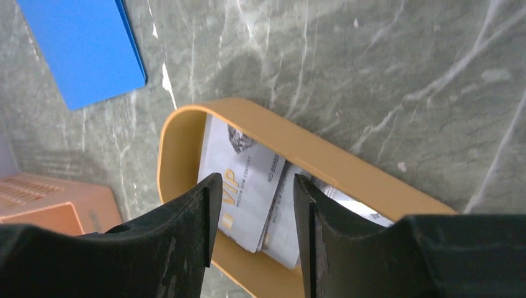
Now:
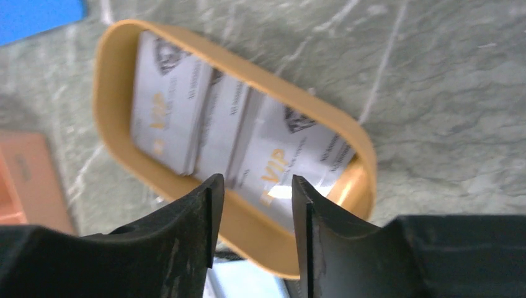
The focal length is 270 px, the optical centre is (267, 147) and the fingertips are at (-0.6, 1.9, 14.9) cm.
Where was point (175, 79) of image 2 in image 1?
[248, 158]
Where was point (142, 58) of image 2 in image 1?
[210, 135]
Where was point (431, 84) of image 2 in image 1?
out of view
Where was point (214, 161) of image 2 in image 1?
[288, 240]
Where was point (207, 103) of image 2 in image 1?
[280, 185]
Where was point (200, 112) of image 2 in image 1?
[274, 194]
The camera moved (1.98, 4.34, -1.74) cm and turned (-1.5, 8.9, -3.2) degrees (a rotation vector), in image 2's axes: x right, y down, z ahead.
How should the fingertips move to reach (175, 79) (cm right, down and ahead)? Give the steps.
Same point in image 1: (248, 158)
Lens distortion: small
Corrected for the turn = (248, 158) rotated by (1.5, -8.9, 3.2) degrees = (205, 149)
Parallax in y = 149 − 79 = 70 px
Pixels from centre = 149 − 147 = 2 px
Depth = (focal length × move down − pixels from centre × move ahead) ÷ parallax = (270 × 4.34 − 2 × (-1.74)) ÷ 70 = (1171.8 − (-3.48)) ÷ 70 = 1175.28 ÷ 70 = 16.8 cm
Right of the camera = (x − centre x) × depth ÷ focal length = (175 − 267) × 16.8 ÷ 270 = -5.7 cm
Down from the camera = (y − centre y) × depth ÷ focal length = (79 − 147) × 16.8 ÷ 270 = -4.2 cm
Offset = (right, down, depth) − fingertips = (-5.7, -4.2, 16.8) − (-0.6, 1.9, 14.9) = (-5.1, -6.1, 1.9) cm
Would the fingertips close on that exact spot? no
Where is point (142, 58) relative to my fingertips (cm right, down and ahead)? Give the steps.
Same point in image 1: (210, 135)
Lens distortion: small
Corrected for the turn = (210, 135) rotated by (1.5, -8.9, 3.2) degrees = (165, 123)
Parallax in y = 123 − 58 = 65 px
Pixels from centre = 123 − 147 = -24 px
Depth = (focal length × move down − pixels from centre × move ahead) ÷ parallax = (270 × 4.34 − (-24) × (-1.74)) ÷ 65 = (1171.8 − 41.76) ÷ 65 = 1130.04 ÷ 65 = 17.4 cm
Right of the camera = (x − centre x) × depth ÷ focal length = (142 − 267) × 17.4 ÷ 270 = -8.1 cm
Down from the camera = (y − centre y) × depth ÷ focal length = (58 − 147) × 17.4 ÷ 270 = -5.7 cm
Offset = (right, down, depth) − fingertips = (-8.1, -5.7, 17.4) − (-0.6, 1.9, 14.9) = (-7.5, -7.6, 2.5) cm
Would the fingertips close on that exact spot? no
